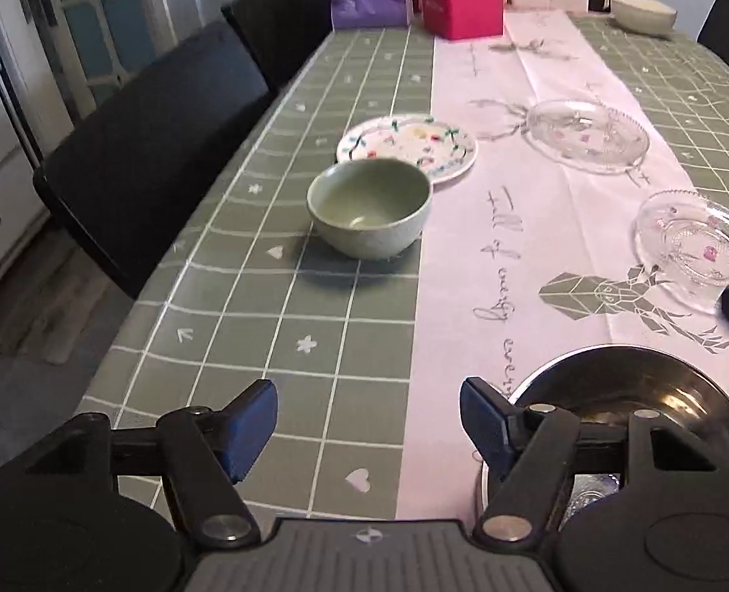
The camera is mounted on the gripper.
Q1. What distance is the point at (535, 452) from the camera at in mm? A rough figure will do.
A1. Approx. 82 mm.

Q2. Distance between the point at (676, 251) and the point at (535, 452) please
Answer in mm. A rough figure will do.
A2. Approx. 374 mm.

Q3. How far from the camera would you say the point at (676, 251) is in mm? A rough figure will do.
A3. Approx. 357 mm.

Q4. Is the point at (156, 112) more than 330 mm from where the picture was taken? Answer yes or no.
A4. Yes.

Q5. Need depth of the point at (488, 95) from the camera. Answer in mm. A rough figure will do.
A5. Approx. 583 mm.

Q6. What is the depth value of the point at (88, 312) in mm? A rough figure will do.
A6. Approx. 1403 mm.

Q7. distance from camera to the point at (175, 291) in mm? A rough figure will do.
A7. Approx. 381 mm.

